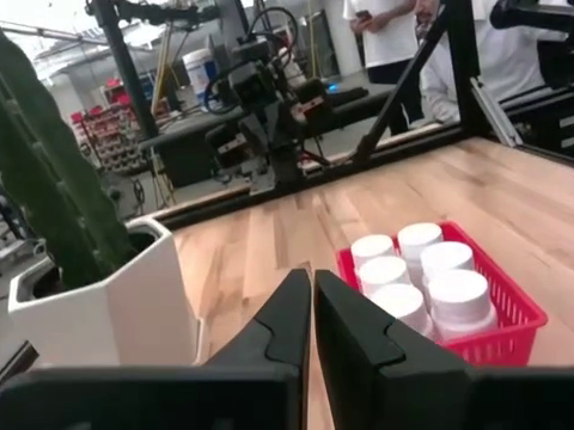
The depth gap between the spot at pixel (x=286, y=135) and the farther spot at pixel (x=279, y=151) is 7.5 in.
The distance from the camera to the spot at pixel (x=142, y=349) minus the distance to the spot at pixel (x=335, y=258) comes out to -7.5 in.
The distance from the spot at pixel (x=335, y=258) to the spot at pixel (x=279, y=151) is 12.5 in.
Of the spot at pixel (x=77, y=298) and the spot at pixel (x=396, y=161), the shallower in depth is the spot at pixel (x=77, y=298).
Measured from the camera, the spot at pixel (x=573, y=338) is 11.5 in away.
